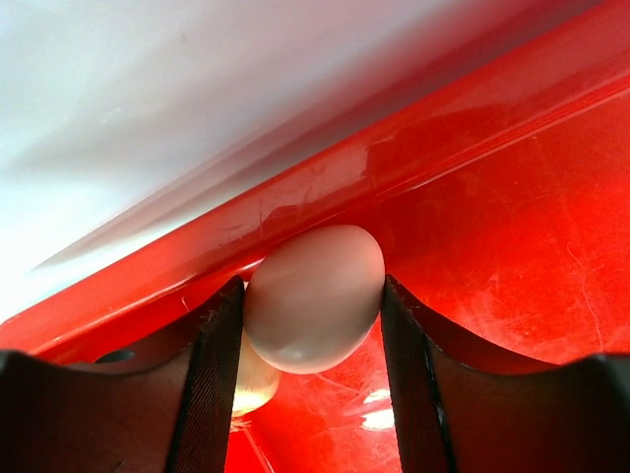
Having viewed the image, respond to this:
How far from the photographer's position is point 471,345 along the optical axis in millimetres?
82

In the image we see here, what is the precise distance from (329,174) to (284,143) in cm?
7.4

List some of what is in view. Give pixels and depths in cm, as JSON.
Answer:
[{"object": "white toy egg", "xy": [315, 296], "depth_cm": 12.2}]

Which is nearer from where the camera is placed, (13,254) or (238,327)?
(238,327)

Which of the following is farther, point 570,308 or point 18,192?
point 18,192

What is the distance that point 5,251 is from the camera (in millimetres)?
202

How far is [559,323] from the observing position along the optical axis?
14.5 centimetres

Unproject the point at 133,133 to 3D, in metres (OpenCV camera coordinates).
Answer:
(-0.081, -0.046, 0.166)

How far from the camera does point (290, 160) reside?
0.514 ft

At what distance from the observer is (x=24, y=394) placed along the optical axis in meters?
0.033

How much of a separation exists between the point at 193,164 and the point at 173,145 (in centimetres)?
1.1

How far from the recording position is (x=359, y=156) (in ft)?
0.279

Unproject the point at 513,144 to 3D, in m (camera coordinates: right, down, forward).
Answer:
(0.070, -0.034, 0.136)

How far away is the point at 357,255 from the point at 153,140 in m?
0.104

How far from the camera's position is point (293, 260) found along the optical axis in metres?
0.128

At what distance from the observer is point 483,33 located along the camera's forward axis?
5.13 inches

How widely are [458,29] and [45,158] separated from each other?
0.607ft

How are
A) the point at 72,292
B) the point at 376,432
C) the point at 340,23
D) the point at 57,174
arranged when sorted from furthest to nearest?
the point at 57,174
the point at 340,23
the point at 72,292
the point at 376,432
